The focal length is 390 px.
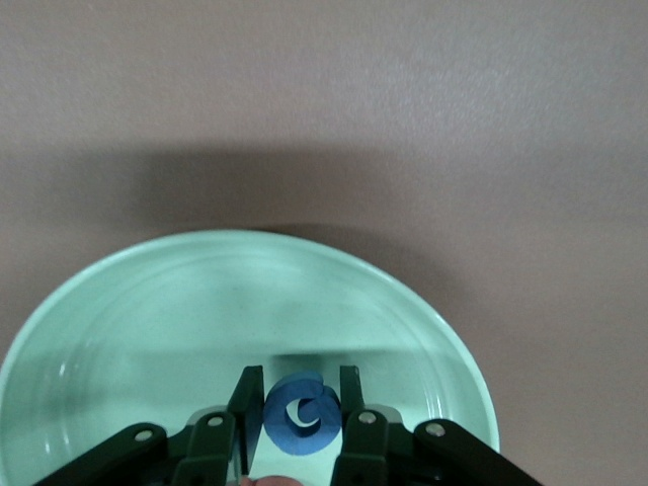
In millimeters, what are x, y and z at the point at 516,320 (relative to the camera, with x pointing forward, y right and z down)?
(162, 79, 32)

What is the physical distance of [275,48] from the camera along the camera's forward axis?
138 mm

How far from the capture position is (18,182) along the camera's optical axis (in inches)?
6.01

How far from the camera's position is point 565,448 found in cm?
17.7

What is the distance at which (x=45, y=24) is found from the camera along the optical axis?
0.138 m

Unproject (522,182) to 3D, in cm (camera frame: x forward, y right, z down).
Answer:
(14.8, 7.5, -2.3)

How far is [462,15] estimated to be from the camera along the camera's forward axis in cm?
13.4

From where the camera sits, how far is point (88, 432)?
0.569 ft

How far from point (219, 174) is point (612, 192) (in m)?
0.150

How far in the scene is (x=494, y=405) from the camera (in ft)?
0.564

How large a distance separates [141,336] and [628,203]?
0.201m

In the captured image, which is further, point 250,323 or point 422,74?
point 250,323

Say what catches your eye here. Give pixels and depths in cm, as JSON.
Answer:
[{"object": "light green plate", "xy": [120, 305], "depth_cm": 15.6}]

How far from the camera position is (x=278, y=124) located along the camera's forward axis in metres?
0.145

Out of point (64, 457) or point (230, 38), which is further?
point (64, 457)

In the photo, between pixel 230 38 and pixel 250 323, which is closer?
pixel 230 38

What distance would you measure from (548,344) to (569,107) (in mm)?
95

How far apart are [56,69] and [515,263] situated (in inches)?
7.45
